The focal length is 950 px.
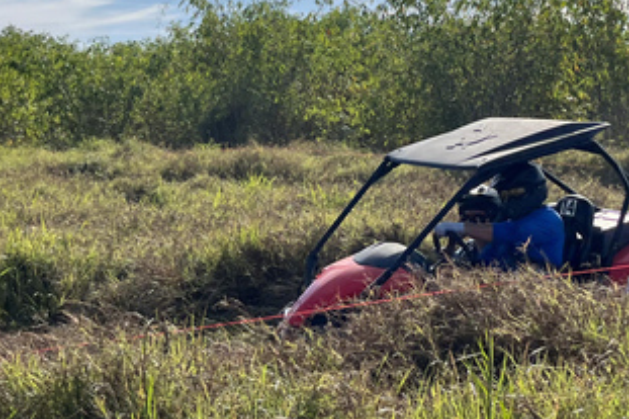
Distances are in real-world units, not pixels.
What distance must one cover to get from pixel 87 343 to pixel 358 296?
1.46 metres

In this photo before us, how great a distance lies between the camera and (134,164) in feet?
40.3

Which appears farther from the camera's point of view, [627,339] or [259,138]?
[259,138]

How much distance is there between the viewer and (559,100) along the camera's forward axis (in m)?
14.7

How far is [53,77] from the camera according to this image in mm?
20635

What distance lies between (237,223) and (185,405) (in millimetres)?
4278

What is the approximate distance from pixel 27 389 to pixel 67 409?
0.63 ft

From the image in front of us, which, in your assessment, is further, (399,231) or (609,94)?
(609,94)

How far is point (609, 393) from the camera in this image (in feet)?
10.3

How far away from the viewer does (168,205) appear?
9.38 m

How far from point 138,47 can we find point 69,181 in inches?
494

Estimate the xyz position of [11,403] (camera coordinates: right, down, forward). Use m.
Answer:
(-1.17, 0.75, 3.72)

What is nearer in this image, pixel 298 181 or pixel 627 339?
pixel 627 339

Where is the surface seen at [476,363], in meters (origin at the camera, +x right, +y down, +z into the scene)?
(0.70, 0.66, 3.99)

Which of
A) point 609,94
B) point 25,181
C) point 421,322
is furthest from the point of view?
point 609,94

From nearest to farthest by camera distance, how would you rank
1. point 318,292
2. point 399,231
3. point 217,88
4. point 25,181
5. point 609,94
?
point 318,292 → point 399,231 → point 25,181 → point 609,94 → point 217,88

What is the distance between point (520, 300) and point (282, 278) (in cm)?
289

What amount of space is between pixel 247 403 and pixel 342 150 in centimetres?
1090

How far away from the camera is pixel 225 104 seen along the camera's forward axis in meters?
18.1

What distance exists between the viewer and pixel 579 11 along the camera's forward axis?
1460 centimetres

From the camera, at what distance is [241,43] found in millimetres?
18049

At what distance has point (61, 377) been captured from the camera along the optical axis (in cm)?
382

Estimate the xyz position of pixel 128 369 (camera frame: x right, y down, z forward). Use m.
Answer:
(-0.73, 0.63, 3.75)
